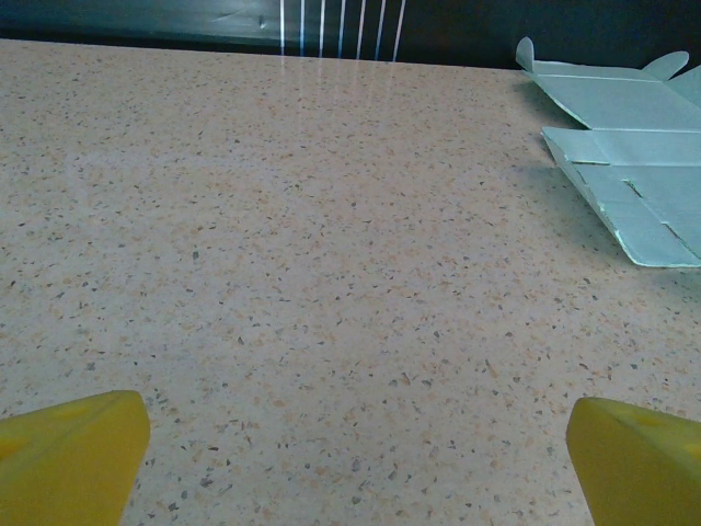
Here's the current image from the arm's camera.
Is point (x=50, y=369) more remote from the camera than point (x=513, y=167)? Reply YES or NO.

NO

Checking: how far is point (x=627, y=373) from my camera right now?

Estimated at 198 millimeters.

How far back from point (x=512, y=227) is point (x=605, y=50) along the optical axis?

185 millimeters, approximately.

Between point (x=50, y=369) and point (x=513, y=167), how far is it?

Looks like 293 millimeters.

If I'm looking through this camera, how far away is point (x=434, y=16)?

That's 404 millimeters.

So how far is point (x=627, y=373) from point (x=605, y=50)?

I get 394 millimeters.

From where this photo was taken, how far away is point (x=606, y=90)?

I'd estimate 403 millimeters.

